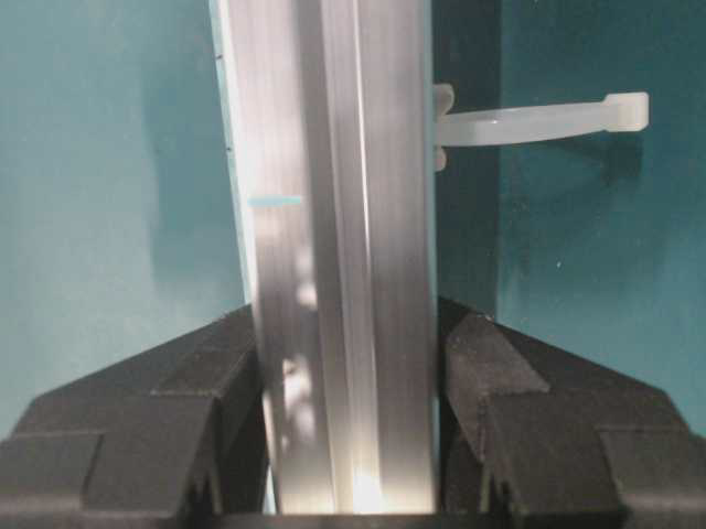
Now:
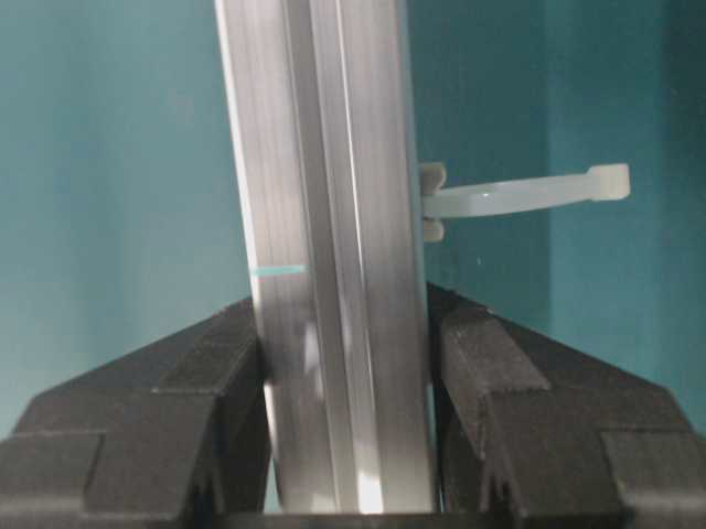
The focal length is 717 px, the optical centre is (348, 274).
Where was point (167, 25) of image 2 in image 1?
out of view
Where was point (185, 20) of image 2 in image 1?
out of view
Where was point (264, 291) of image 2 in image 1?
moved
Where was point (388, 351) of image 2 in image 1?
moved
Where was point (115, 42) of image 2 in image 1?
out of view
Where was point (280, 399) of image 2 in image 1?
moved
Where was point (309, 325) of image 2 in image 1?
moved
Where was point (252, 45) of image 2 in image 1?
out of view
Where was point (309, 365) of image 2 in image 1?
moved
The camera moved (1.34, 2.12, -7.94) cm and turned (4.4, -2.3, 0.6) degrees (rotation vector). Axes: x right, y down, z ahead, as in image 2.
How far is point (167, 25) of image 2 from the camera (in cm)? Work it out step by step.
Match in image 1: out of view, so can't triangulate
Depth by eye ≈ 21.7 cm
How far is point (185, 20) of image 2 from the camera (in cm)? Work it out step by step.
Match in image 1: out of view, so can't triangulate
Depth by eye ≈ 21.6 cm
